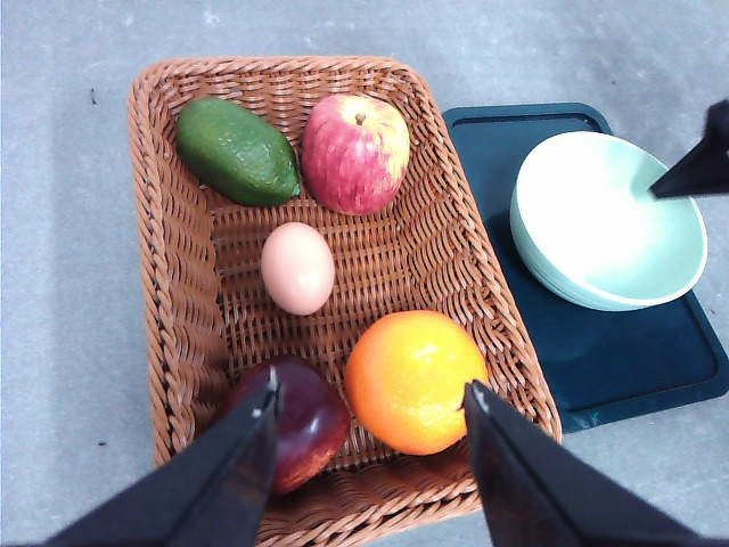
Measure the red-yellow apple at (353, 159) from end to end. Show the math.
Real span ≈ 7.7 cm
Edges: (349, 213), (360, 95)
Span in the image = √((360 − 349)² + (213 − 95)²) = 119 px
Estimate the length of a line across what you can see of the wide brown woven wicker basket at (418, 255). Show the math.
Real span ≈ 19.5 cm
Edges: (143, 262), (487, 241)
Span in the image = √((487 − 143)² + (262 − 241)²) = 345 px
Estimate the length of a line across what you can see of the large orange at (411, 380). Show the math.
Real span ≈ 7.4 cm
Edges: (387, 443), (439, 313)
Span in the image = √((439 − 387)² + (443 − 313)²) = 140 px
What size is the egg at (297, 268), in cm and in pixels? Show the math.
Real span ≈ 5.6 cm
Edges: (297, 222), (297, 315)
Span in the image = 315 − 222 = 93 px
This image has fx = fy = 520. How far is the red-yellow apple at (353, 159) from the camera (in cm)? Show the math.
Distance from the camera = focal length × real span ÷ span in the image = 520 × 7.7 ÷ 119 = 33.6 cm
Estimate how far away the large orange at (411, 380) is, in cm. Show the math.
Distance from the camera = focal length × real span ÷ span in the image = 520 × 7.4 ÷ 140 = 27.5 cm
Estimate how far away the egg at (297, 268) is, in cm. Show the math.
Distance from the camera = focal length × real span ÷ span in the image = 520 × 5.6 ÷ 93 = 31.3 cm
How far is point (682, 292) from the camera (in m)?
0.34
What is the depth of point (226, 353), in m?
0.31
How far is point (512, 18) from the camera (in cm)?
52.9
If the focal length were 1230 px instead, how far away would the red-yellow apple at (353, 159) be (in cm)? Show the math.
Distance from the camera = focal length × real span ÷ span in the image = 1230 × 7.7 ÷ 119 = 79.6 cm
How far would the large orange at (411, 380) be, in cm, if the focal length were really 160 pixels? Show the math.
Distance from the camera = focal length × real span ÷ span in the image = 160 × 7.4 ÷ 140 = 8.5 cm
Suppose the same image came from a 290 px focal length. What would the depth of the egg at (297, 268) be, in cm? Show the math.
Distance from the camera = focal length × real span ÷ span in the image = 290 × 5.6 ÷ 93 = 17.5 cm
